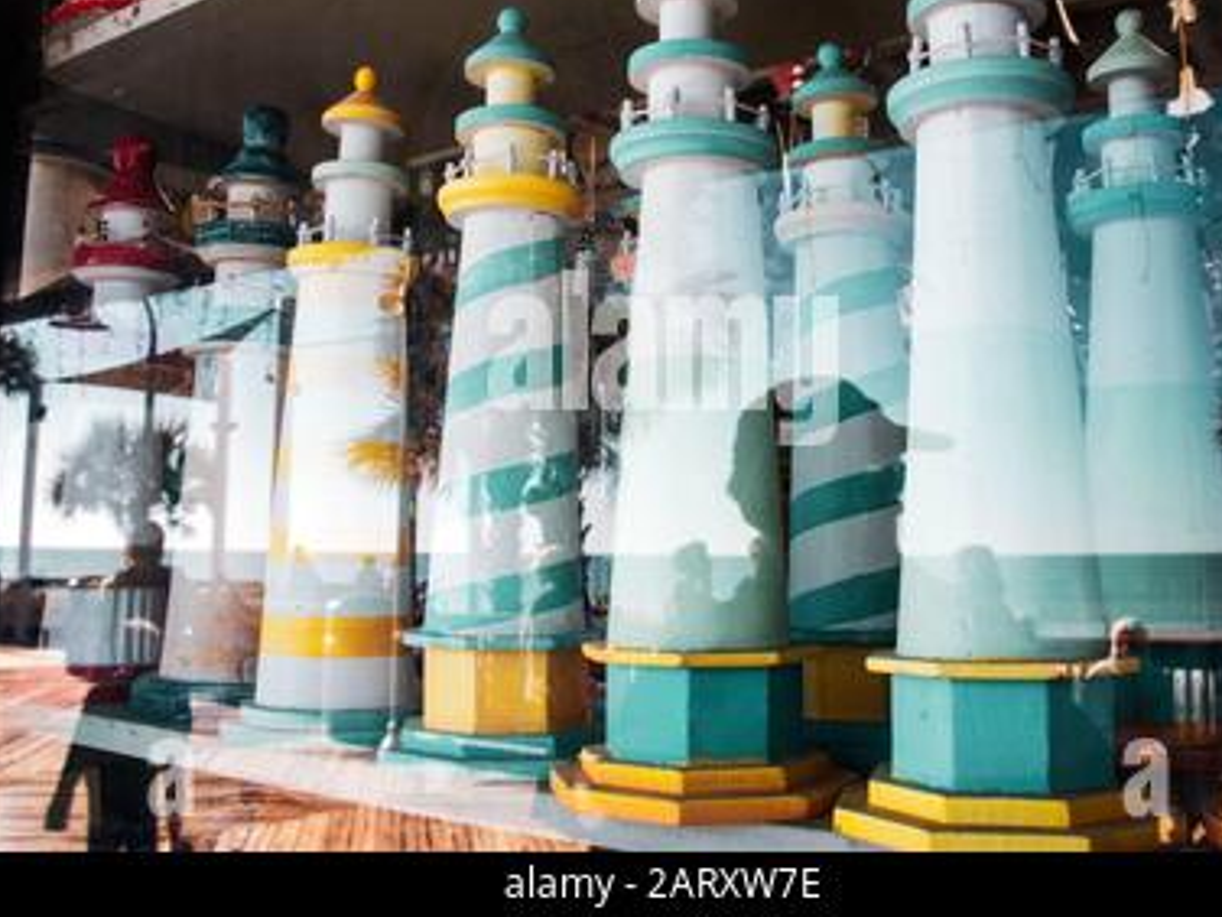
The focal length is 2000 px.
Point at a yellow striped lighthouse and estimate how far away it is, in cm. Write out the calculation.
Pixel: (342, 460)
Edges: (329, 739), (362, 69)
Size in the image = √((362 - 329)² + (739 - 69)²) = 671 px
True size ≈ 33.1 cm
Distance = focal length · true size / size in the image = 2000 · 33.1 / 671 = 98.7 cm
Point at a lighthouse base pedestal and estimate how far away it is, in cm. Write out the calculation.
Pixel: (989, 821)
Edges: (836, 814), (1161, 830)
Size in the image = √((1161 - 836)² + (830 - 814)²) = 325 px
True size ≈ 12.7 cm
Distance = focal length · true size / size in the image = 2000 · 12.7 / 325 = 78.2 cm
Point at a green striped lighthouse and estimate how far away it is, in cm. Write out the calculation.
Pixel: (505, 440)
Edges: (498, 765), (518, 11)
Size in the image = √((518 - 498)² + (765 - 11)²) = 754 px
True size ≈ 36.1 cm
Distance = focal length · true size / size in the image = 2000 · 36.1 / 754 = 95.8 cm
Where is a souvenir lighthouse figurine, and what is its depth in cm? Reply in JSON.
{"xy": [723, 453], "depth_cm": 90.9}
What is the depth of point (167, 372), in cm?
102.3
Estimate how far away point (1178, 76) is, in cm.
84.9
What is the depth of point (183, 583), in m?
0.978
